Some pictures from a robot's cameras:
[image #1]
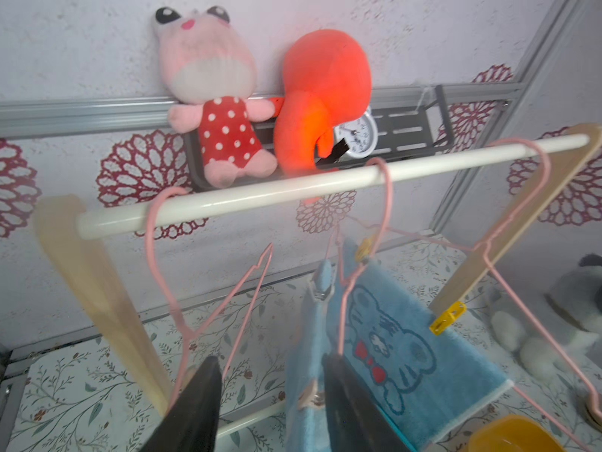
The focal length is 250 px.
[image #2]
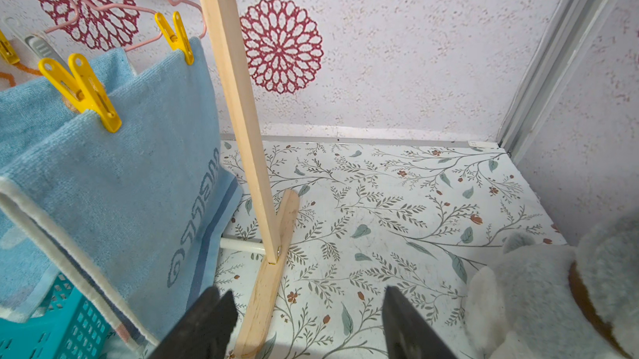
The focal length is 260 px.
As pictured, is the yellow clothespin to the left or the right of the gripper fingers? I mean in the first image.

right

